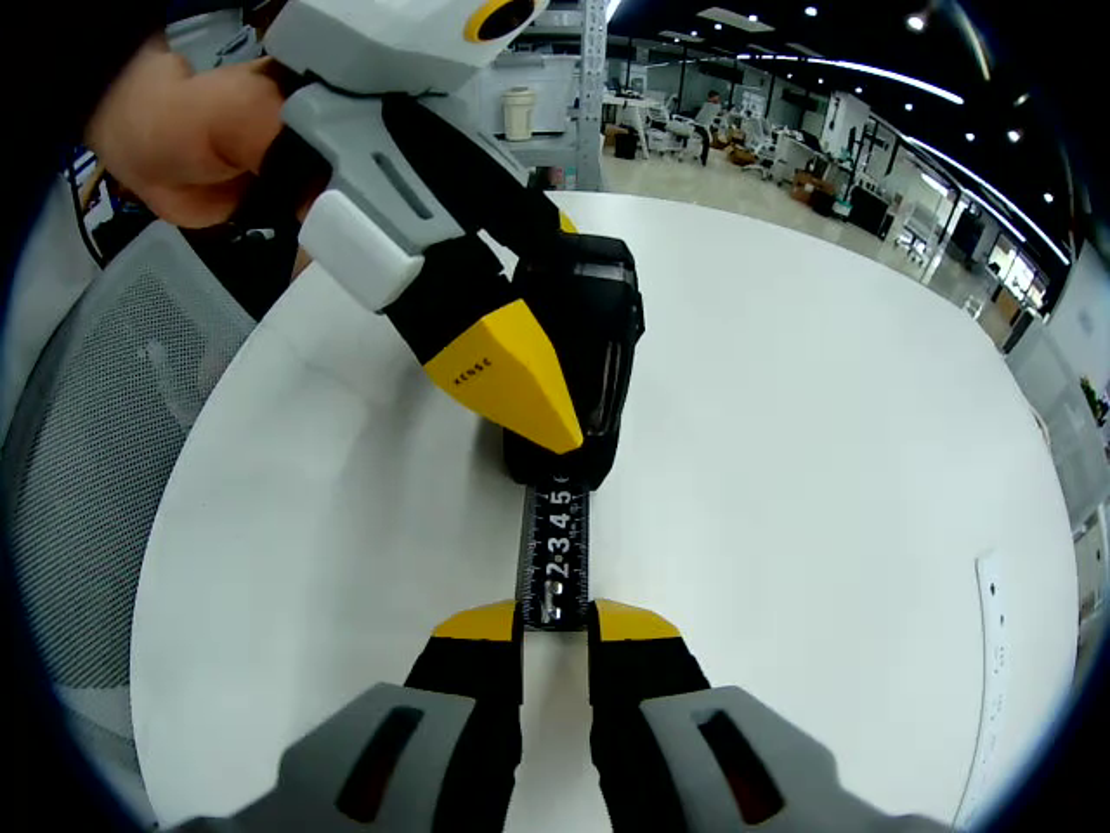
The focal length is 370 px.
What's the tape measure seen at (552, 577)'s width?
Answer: about 2.3 cm
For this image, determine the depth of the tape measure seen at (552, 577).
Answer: about 11.7 cm
